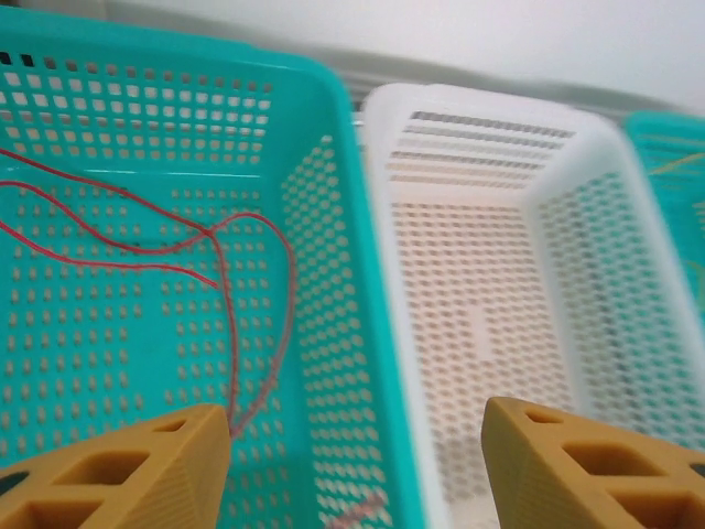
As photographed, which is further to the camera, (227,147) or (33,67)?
(227,147)

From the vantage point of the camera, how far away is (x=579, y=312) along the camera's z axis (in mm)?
406

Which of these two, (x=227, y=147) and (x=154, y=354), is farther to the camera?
(x=227, y=147)

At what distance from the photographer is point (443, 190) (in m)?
0.41

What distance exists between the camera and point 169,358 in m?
0.29

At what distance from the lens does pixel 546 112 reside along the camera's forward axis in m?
0.36

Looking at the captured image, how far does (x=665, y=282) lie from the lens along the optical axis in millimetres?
350

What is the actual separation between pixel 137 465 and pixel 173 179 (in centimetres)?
29.4

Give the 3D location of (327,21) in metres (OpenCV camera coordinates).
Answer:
(-0.019, -0.224, 0.397)

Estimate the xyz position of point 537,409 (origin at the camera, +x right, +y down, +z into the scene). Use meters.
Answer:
(0.037, 0.029, 0.083)

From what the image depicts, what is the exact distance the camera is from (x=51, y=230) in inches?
11.51

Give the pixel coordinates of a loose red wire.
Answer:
[221,236]

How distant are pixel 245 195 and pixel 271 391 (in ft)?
0.51

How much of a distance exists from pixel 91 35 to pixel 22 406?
22.1 cm

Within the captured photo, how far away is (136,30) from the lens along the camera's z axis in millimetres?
253

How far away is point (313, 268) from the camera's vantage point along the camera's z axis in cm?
30.9

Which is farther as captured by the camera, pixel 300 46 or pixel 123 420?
pixel 300 46

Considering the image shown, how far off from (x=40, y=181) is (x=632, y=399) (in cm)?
49.9
